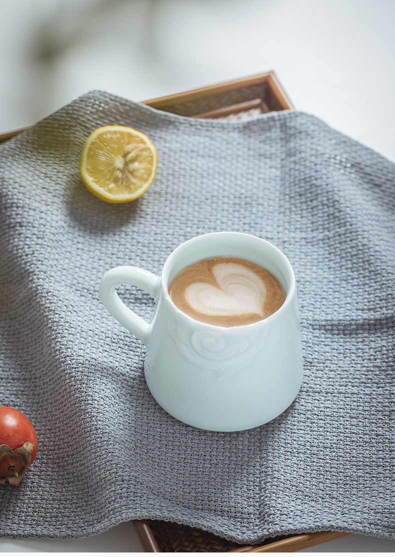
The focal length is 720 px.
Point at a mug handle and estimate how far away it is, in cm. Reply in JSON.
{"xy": [120, 306], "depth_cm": 44.2}
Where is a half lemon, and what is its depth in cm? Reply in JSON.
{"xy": [118, 164], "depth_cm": 54.4}
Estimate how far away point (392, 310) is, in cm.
48.0
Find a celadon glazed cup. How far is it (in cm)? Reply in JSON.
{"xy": [214, 352], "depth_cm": 39.2}
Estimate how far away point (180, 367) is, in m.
0.411
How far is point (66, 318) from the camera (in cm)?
47.2
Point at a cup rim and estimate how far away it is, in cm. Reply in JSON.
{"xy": [235, 235], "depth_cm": 44.3}
